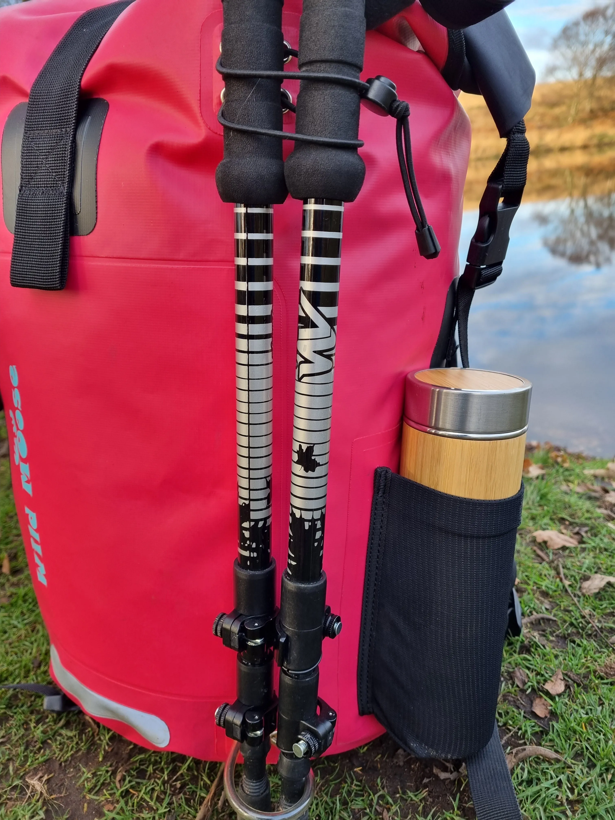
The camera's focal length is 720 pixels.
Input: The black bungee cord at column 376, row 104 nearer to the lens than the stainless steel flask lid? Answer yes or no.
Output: Yes
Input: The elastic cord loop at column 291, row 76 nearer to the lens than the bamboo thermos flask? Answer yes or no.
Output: Yes
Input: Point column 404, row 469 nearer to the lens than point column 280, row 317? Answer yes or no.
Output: No
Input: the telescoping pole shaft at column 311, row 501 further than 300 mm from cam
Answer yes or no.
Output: Yes
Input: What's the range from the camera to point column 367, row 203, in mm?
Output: 385
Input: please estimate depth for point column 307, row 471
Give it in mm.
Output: 368
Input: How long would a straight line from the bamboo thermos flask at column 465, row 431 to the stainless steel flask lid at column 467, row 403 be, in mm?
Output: 17
